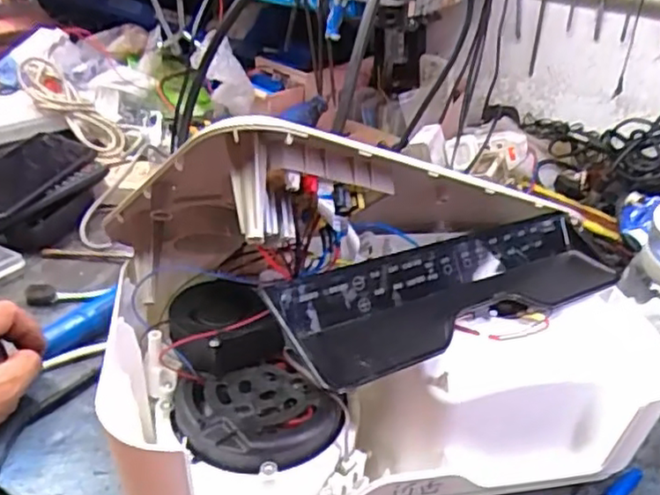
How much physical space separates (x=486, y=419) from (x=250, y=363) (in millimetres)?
182

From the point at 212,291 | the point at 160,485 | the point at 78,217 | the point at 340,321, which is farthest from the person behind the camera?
the point at 78,217

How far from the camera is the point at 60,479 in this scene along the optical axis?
50.0cm

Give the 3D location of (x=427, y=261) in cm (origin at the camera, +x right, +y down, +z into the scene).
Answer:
(7.2, 1.0, 47.7)

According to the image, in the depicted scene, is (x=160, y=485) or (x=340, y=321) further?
(x=340, y=321)

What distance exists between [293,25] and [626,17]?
1.485 ft

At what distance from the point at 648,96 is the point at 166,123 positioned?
678mm

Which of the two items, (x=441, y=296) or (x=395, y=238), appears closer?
(x=441, y=296)

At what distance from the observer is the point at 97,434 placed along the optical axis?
538mm

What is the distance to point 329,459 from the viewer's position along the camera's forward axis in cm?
46.1

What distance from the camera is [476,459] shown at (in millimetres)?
469

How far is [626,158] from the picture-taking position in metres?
0.824

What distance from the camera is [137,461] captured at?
375mm

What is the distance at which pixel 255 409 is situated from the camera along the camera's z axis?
0.474m

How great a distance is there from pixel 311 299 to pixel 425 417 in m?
0.187

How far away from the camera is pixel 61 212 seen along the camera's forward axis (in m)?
0.800

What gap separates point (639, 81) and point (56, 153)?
1.354m

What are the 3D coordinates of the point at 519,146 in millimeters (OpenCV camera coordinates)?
(258, -137, 875)

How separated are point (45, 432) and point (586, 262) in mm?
460

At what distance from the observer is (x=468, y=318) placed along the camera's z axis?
470 millimetres

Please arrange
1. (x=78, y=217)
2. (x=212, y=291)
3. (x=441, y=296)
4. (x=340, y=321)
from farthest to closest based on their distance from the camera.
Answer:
(x=78, y=217) > (x=212, y=291) > (x=441, y=296) > (x=340, y=321)

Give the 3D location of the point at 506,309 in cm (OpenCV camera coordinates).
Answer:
(13.3, 4.7, 48.6)

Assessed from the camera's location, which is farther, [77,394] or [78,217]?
[78,217]
